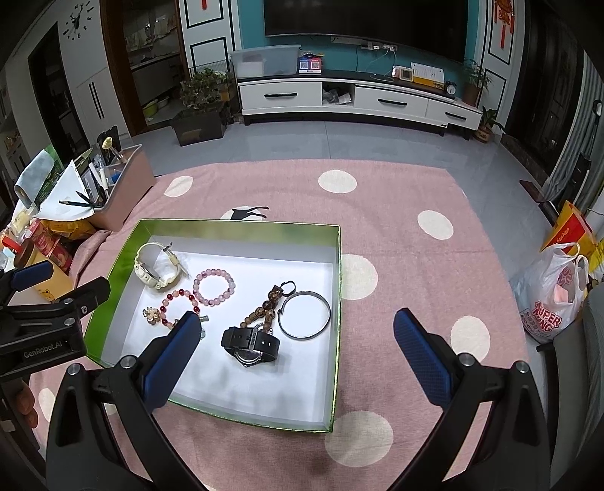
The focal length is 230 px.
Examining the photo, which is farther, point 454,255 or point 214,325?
point 454,255

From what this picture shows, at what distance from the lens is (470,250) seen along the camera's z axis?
31.0cm

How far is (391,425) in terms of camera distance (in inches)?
6.89

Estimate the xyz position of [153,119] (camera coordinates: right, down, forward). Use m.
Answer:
(-1.824, -1.583, 2.178)

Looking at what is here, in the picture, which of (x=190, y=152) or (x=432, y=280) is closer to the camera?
(x=432, y=280)

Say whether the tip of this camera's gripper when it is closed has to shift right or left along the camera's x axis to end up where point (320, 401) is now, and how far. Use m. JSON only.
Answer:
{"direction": "right", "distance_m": 0.021}

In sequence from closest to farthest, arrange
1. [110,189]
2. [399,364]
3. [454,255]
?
[399,364] → [454,255] → [110,189]

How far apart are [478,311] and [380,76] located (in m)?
1.90

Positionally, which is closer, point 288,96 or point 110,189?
point 110,189

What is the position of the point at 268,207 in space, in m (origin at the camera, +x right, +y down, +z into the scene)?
(-0.051, -0.062, 0.381)

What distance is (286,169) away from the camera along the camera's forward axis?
0.45 m

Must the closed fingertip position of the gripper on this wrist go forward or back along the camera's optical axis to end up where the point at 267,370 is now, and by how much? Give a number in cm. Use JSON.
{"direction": "forward", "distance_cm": 9.4}

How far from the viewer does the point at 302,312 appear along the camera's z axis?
265 mm

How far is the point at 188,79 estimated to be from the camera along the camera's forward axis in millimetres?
1475

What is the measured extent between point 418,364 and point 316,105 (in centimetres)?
176.5

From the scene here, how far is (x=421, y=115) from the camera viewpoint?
143.9cm

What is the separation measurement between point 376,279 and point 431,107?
181.7cm

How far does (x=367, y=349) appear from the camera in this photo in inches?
9.23

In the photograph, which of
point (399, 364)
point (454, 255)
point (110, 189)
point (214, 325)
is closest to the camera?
point (399, 364)

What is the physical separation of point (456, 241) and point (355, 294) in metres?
0.21

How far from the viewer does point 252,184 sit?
16.70 inches

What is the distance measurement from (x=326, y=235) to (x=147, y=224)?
0.816 ft

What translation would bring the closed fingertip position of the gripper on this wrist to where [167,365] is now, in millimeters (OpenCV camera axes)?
(-51, 9, -59)

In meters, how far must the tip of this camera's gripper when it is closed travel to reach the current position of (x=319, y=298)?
0.15

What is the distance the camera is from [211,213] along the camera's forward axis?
0.38m

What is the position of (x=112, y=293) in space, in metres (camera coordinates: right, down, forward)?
(-0.236, 0.061, 0.220)

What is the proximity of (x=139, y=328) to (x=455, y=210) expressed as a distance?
55.9 centimetres
